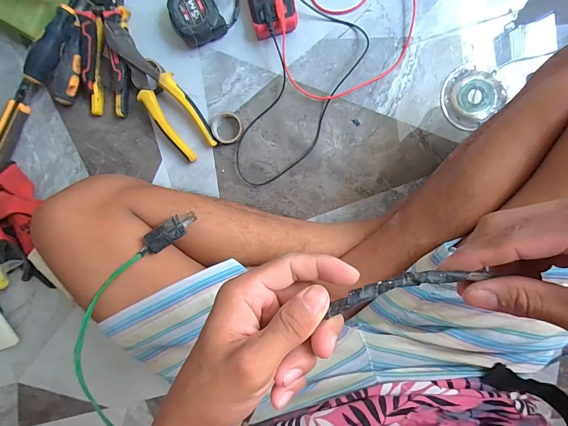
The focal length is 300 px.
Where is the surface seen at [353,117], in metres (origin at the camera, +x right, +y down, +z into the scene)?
(0.100, -0.139, 0.438)

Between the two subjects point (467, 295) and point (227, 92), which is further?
point (227, 92)

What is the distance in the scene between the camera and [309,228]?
15.89 inches

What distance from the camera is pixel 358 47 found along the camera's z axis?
0.43 metres

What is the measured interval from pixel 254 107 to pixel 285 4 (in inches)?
5.35

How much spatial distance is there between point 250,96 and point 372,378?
38.9 cm

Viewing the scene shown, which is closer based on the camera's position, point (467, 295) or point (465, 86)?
point (467, 295)

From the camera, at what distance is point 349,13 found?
1.381 ft

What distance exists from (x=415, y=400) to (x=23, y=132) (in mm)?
623

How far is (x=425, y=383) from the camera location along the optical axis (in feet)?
0.95

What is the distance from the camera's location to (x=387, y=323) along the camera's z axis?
1.166 feet

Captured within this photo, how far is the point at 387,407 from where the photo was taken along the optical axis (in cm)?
28.1

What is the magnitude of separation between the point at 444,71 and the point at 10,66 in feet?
2.09

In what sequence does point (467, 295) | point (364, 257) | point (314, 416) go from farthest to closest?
point (364, 257)
point (314, 416)
point (467, 295)

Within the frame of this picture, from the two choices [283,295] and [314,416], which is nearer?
[283,295]

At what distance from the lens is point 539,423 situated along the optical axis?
300mm

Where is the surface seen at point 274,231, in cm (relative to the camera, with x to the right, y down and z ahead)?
(-1.2, 2.4, 38.0)

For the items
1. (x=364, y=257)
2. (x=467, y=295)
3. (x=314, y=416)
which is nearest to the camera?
(x=467, y=295)

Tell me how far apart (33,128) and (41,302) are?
10.81 inches

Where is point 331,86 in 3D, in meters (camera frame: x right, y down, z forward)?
(0.067, -0.181, 0.432)

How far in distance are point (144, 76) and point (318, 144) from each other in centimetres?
26.0

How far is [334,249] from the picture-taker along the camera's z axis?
40.1 cm

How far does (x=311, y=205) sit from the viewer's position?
0.46m
